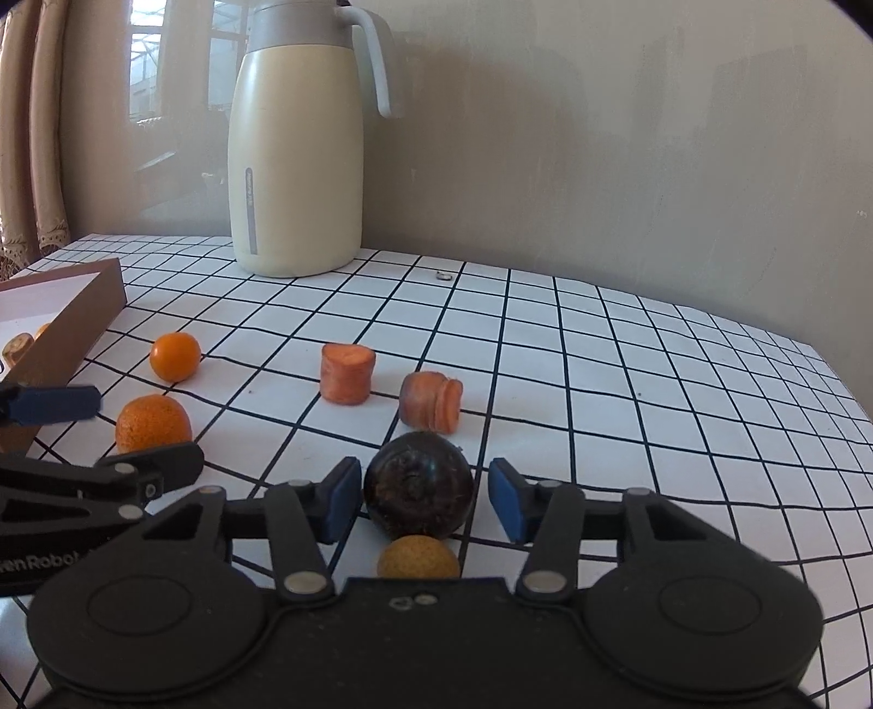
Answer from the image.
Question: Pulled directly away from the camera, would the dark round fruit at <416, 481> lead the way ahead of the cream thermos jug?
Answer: No.

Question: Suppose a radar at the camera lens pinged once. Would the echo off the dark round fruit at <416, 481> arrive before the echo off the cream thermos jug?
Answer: Yes.

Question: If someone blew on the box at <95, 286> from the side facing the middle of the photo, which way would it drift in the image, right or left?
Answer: Left.

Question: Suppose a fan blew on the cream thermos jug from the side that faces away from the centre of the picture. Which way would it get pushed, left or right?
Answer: Right.

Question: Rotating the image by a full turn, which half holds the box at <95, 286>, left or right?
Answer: Left.

